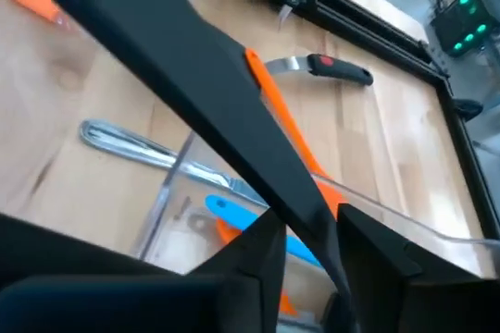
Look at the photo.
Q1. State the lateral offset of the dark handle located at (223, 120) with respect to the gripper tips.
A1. left 2.4 cm

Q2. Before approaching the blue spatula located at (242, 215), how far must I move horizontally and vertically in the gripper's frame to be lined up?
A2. left 4.3 cm; down 5.5 cm

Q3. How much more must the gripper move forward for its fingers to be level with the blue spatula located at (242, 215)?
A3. 9.4 cm

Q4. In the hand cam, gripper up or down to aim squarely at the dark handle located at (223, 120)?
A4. up

